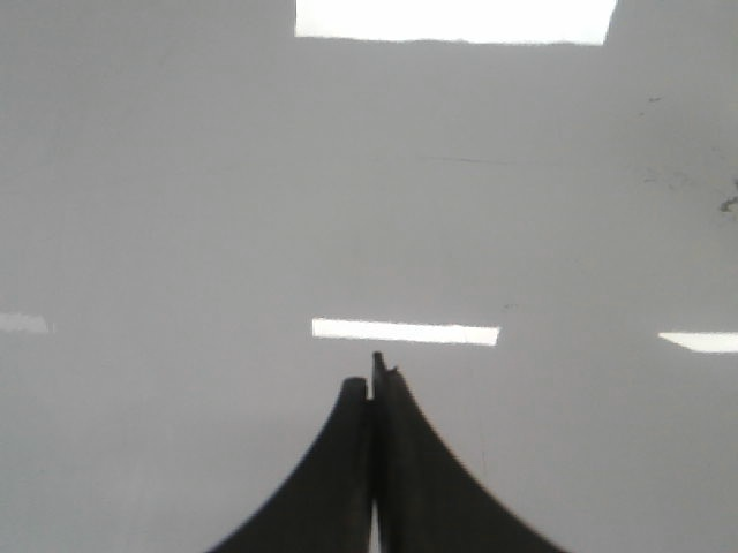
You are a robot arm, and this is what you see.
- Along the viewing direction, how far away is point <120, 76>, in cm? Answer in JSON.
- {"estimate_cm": 39.9}
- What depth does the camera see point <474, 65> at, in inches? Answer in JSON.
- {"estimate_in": 15.7}
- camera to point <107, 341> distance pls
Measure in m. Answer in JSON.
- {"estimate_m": 0.360}
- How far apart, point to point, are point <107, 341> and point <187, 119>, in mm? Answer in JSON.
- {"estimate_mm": 157}
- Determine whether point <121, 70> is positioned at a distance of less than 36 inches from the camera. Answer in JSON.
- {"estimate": true}
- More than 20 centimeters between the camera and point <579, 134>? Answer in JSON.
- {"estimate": true}
